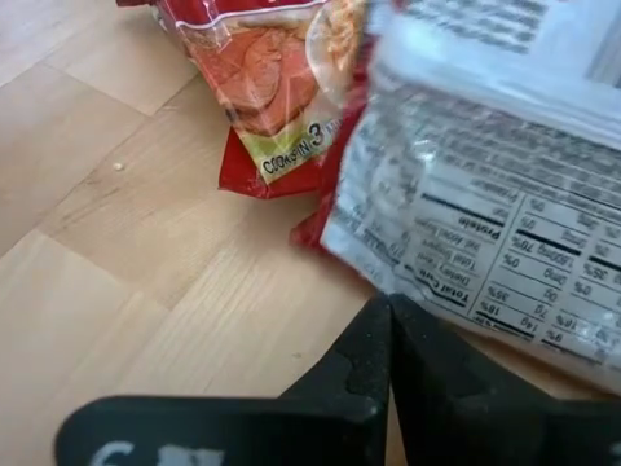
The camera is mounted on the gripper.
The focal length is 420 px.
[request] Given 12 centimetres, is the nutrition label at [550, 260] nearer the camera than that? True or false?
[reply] True
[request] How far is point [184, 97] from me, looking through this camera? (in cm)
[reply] Its depth is about 15.0 centimetres.
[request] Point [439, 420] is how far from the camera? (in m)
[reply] It's 0.062 metres away.
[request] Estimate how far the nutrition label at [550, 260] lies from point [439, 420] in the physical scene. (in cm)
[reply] It comes to 5.4 centimetres.
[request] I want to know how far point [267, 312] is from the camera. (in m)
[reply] That's 0.115 metres.
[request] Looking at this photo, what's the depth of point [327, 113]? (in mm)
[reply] Looks like 117 millimetres.
